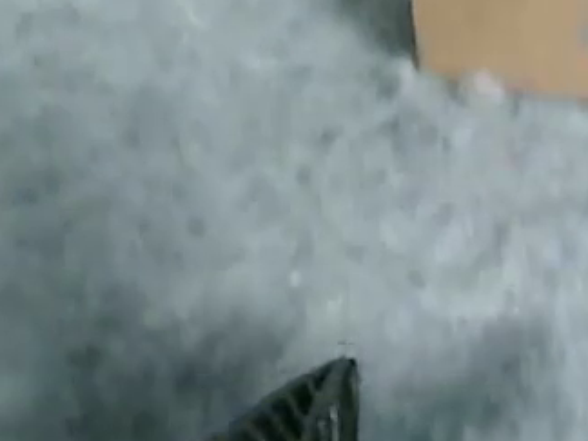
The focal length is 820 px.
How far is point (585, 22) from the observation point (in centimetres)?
14.4

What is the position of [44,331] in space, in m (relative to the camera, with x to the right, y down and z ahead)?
(-0.048, 0.022, 0.170)

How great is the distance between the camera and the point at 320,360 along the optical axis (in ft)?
0.515

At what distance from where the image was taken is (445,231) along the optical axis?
16.2 centimetres

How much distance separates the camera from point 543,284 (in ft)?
0.507

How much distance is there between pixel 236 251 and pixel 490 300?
5.2 centimetres

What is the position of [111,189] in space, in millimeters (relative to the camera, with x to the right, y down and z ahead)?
(-38, -6, 181)

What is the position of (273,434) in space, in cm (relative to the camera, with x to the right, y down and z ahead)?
(-0.3, 2.8, 11.0)

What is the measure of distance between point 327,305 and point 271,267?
0.56 inches

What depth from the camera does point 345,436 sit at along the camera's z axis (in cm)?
11.8

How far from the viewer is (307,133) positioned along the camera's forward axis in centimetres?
17.7

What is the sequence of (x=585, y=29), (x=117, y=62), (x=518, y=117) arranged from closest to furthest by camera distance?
(x=585, y=29) → (x=518, y=117) → (x=117, y=62)

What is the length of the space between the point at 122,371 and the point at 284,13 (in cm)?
8.7

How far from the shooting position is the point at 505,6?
147mm

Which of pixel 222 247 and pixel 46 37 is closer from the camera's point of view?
pixel 222 247

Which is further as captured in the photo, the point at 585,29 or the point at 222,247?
the point at 222,247

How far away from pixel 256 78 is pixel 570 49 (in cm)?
6.9

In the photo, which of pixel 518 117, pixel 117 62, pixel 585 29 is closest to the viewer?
pixel 585 29

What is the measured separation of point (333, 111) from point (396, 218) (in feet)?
0.096

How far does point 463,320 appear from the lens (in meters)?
0.155

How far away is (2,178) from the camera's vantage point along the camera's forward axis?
0.611 ft

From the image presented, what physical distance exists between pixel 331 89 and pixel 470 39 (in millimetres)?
35
